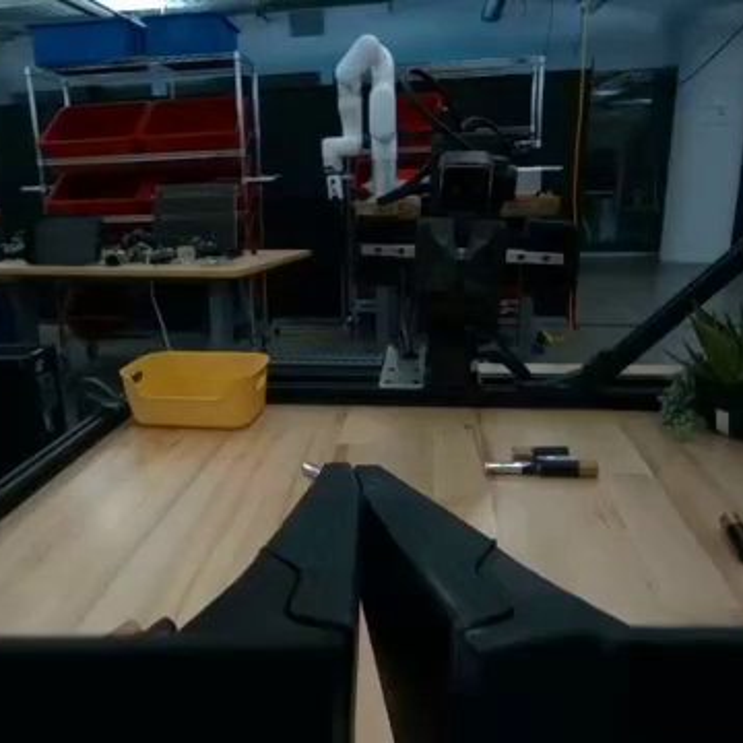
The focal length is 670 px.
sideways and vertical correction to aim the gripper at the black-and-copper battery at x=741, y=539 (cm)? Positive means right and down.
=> [+28.2, +19.8]
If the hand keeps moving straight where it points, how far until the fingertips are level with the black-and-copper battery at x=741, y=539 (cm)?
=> 28.4
